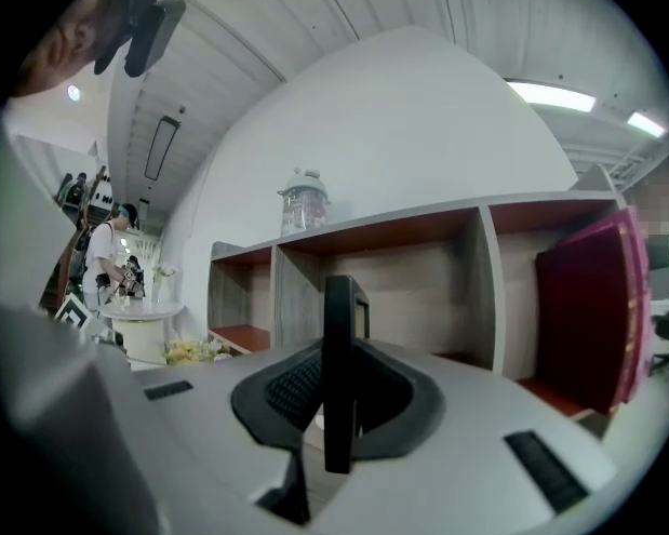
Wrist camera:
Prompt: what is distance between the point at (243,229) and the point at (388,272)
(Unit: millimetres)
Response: 580

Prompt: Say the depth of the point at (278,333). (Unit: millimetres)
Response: 262

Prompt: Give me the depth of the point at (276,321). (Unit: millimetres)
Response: 262

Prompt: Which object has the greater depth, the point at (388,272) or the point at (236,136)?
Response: point at (236,136)

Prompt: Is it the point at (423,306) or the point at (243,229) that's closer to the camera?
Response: point at (423,306)

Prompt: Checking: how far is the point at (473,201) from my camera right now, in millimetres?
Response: 137

